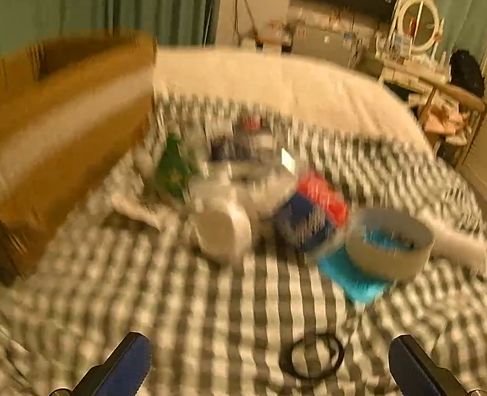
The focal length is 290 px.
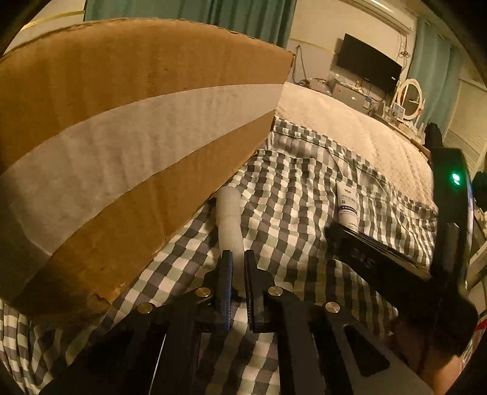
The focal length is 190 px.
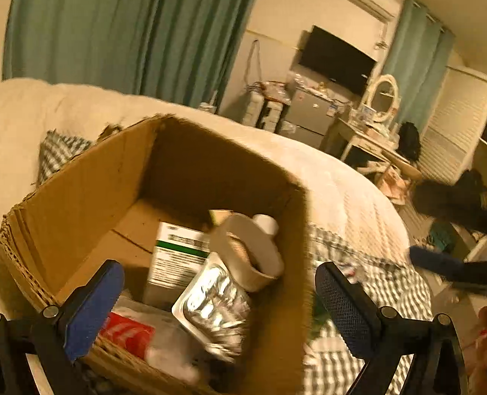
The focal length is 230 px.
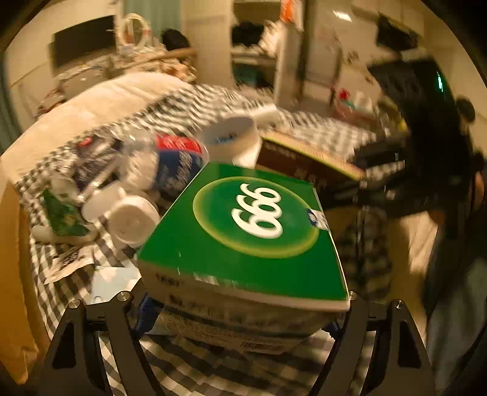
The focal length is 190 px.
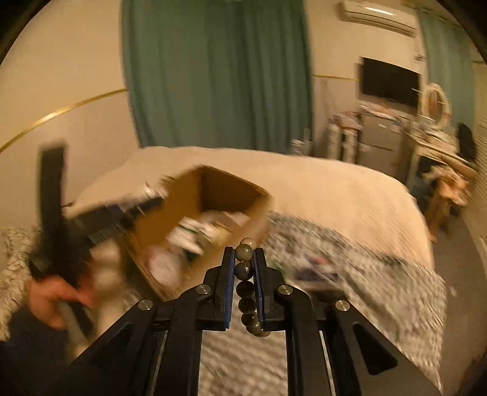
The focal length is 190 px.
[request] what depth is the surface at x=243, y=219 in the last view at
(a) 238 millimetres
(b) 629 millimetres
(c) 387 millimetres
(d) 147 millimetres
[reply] (c)
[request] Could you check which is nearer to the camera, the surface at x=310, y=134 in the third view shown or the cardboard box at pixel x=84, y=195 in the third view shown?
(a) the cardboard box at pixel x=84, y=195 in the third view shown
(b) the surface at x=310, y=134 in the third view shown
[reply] (a)
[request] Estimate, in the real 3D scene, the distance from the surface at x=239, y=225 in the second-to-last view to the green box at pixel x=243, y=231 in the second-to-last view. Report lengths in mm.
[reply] 3 millimetres
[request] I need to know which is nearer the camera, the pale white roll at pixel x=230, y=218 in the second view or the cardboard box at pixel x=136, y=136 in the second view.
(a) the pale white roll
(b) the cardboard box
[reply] (b)
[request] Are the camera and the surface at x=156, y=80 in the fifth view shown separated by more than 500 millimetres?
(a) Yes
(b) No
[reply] (a)
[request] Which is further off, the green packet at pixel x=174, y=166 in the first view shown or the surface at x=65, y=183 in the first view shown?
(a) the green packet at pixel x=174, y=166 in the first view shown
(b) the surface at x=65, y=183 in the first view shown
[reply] (a)
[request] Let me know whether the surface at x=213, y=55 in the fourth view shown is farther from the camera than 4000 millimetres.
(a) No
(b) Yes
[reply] (a)
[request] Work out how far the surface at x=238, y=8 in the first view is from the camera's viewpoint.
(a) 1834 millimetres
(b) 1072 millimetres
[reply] (a)
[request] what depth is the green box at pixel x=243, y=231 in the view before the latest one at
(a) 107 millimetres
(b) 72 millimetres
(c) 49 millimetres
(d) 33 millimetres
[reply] (b)
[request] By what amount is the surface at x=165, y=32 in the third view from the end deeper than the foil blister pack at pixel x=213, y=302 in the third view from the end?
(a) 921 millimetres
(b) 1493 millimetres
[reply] (b)
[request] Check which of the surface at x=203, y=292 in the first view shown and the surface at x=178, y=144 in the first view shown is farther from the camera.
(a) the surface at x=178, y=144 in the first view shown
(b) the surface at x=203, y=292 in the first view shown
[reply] (a)
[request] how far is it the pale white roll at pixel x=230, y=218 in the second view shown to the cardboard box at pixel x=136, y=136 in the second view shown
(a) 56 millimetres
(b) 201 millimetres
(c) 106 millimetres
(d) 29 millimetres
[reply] (c)
